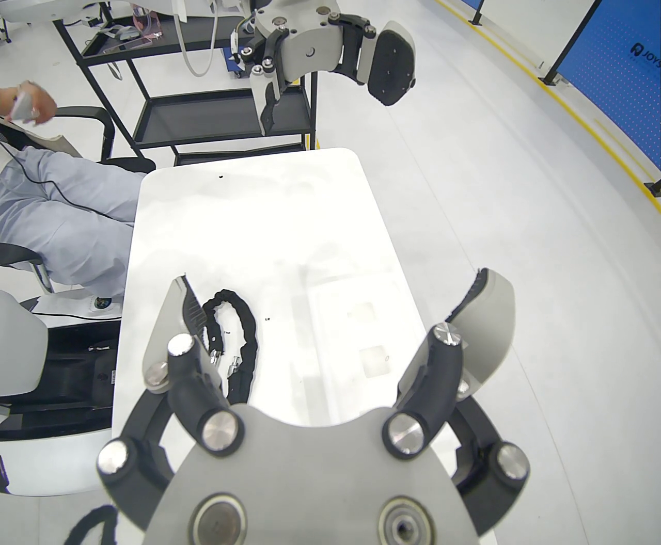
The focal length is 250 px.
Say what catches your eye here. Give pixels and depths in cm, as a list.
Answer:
- black trolley (205, 111): 103.7 cm
- table (258, 217): 60.3 cm
- lock (246, 322): 47.4 cm

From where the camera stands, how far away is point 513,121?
180.9 centimetres

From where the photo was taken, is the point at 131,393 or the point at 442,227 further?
the point at 442,227

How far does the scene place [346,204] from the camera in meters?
0.628

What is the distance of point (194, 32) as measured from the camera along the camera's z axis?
0.732m

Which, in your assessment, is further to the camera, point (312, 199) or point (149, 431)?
point (312, 199)

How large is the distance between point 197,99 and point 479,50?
9.697 feet

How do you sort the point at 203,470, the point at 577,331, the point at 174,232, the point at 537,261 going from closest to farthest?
the point at 203,470 < the point at 174,232 < the point at 577,331 < the point at 537,261

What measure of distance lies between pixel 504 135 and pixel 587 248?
969 millimetres

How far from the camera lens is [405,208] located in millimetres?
1379

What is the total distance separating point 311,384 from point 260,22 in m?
0.494

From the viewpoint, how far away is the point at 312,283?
0.534 metres

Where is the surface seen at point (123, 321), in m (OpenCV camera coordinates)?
(-0.402, 0.113, 0.474)

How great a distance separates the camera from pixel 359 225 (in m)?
0.601

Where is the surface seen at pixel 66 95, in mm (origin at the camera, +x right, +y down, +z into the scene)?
(-2085, -1367, 1753)

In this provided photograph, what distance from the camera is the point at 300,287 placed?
1.736ft

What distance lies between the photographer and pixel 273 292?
1.706ft

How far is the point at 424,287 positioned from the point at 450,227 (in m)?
0.416
